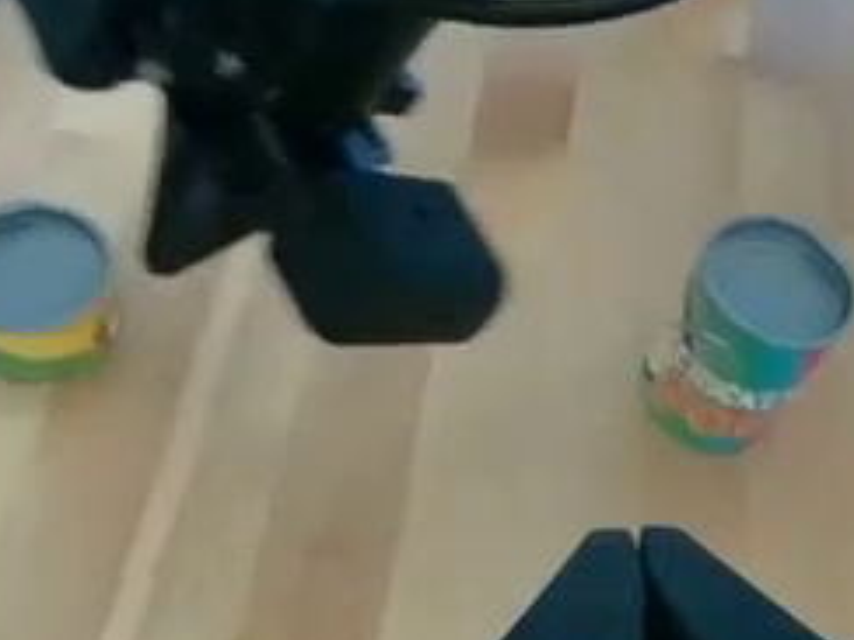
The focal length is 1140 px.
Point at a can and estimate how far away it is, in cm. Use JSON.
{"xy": [26, 264], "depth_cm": 43.6}
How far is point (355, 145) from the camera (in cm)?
32.1
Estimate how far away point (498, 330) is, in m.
0.50
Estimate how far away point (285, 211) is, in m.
0.29
